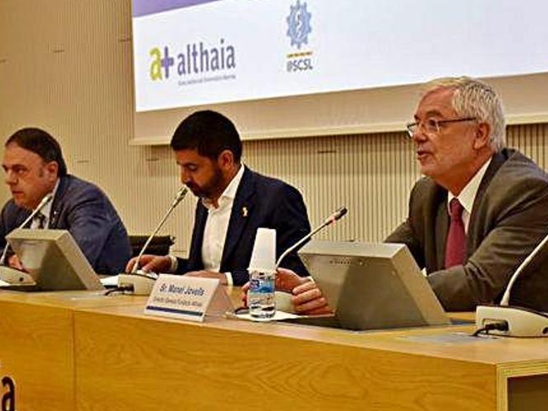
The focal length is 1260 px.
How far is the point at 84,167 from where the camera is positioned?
6623mm

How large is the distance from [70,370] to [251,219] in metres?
1.20

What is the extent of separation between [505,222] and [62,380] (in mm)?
1143

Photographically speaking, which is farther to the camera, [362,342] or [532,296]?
[532,296]

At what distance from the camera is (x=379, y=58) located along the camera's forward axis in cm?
469

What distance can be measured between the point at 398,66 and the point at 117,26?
83.2 inches

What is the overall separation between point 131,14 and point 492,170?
10.8 ft

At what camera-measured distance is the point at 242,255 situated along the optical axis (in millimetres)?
4124

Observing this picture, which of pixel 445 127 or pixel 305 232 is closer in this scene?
pixel 445 127

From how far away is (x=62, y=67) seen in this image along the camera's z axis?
6.72 meters

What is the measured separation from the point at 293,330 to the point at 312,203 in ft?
9.37

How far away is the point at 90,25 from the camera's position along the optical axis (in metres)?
6.50

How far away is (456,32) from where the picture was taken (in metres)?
4.37

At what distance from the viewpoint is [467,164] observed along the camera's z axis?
318 centimetres

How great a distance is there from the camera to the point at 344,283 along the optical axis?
99.7 inches

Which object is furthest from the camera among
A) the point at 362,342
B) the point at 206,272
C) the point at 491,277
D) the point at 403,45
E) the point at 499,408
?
the point at 403,45

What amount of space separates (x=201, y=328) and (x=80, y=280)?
110cm

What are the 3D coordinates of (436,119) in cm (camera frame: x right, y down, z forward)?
(41, -22, 321)

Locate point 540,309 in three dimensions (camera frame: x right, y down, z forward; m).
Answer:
(0.64, 0.25, 3.02)

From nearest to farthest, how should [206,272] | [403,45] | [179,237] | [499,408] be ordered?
[499,408] < [206,272] < [403,45] < [179,237]

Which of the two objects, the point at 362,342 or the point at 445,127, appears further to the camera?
the point at 445,127

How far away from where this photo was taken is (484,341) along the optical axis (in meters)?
2.21

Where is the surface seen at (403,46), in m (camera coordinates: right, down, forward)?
(0.47, -0.58, 4.58)
